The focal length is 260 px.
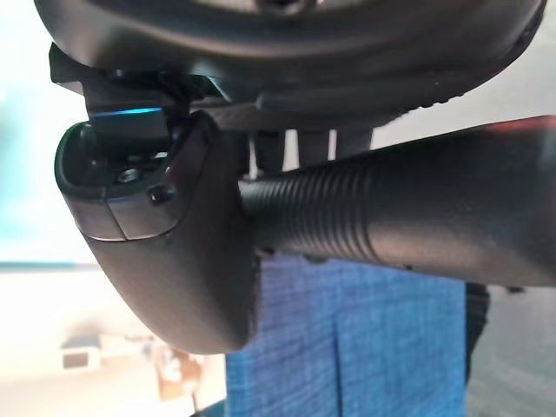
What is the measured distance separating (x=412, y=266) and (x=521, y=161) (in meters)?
0.03

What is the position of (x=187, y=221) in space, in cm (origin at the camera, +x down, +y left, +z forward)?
(0.1, 2.1, 6.0)

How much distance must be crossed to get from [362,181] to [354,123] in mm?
24

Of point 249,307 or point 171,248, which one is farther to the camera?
point 249,307

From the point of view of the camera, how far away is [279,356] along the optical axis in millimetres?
167

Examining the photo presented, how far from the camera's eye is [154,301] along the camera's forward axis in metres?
0.07

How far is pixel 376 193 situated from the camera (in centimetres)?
7.1

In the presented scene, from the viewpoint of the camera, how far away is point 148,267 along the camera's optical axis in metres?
0.06

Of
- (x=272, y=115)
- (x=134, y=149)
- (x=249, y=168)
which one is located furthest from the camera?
(x=249, y=168)

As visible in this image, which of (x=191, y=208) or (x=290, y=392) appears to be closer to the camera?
(x=191, y=208)

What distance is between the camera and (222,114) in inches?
3.47

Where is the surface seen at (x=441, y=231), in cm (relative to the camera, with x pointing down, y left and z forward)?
(0.3, -3.9, 6.1)

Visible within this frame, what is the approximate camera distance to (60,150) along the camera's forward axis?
55mm

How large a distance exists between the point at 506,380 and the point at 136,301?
36.27 inches

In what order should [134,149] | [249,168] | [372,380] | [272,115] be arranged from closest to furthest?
[134,149] < [272,115] < [249,168] < [372,380]

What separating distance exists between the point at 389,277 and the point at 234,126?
0.22m

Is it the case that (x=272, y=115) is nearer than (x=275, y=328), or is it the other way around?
(x=272, y=115)

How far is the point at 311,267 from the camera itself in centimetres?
19.8

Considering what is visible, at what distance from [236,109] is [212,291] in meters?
0.06

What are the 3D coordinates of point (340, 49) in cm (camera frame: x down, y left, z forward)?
(-3.1, -1.2, 4.8)

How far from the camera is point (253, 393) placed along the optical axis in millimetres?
153

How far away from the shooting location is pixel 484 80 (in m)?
0.06

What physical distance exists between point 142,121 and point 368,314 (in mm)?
236
